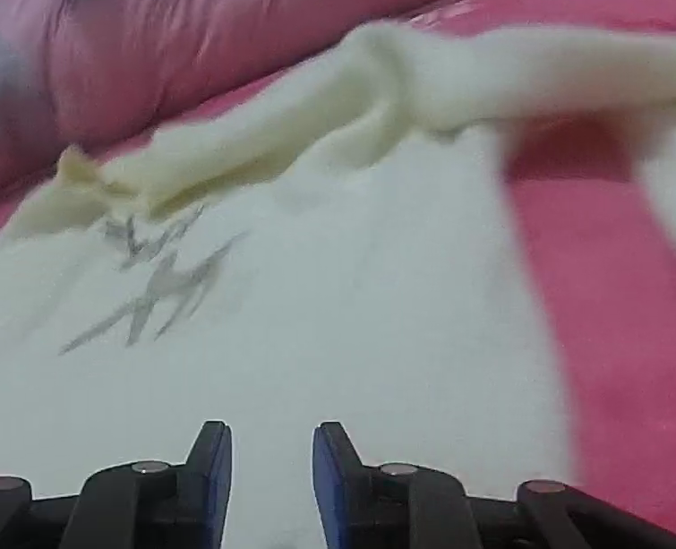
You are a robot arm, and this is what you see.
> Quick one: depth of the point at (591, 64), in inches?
The depth is 10.6in.
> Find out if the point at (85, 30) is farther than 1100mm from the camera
no
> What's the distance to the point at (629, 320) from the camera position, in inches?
Somewhere near 8.6in.
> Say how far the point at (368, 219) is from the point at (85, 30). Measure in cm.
approx 45.7cm
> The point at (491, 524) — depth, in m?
Estimated at 0.084m.
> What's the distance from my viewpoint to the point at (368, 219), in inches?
Close to 12.4in.
